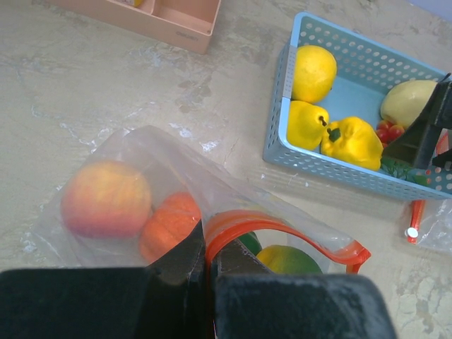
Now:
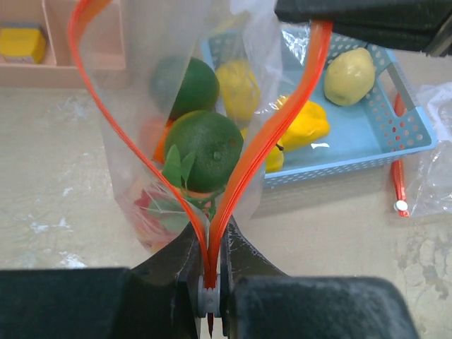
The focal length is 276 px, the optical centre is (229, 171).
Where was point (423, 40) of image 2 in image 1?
moved
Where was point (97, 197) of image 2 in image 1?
[153, 144]
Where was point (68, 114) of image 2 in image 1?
[146, 61]
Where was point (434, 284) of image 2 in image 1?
[423, 317]
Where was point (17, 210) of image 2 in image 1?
[83, 133]
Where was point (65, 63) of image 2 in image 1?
[157, 13]
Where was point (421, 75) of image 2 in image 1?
out of view
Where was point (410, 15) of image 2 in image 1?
out of view
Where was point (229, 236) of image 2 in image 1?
on the gripper
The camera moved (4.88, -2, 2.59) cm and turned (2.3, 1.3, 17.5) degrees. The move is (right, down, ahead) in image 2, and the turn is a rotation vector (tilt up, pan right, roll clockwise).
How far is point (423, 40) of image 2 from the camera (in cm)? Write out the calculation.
Match in image 1: it moved, so can't triangulate
Depth ~ 13.7 cm
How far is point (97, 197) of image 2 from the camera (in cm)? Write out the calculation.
Match in image 1: (153, 144)
Lens distortion: small
Without the rotation = (153, 144) rotated by (-2.3, -1.3, -17.5) degrees = (143, 180)
Shift in x = 143 - 97 = 46 px
Pixels from centre = 143 - 229 = -86 px
Depth = (focal length * move right - pixels from centre * move ahead) / shift = (276 * 4.88 - (-86) * 2.59) / 46 = (1346.88 - (-222.74)) / 46 = 1569.62 / 46 = 34.1 cm
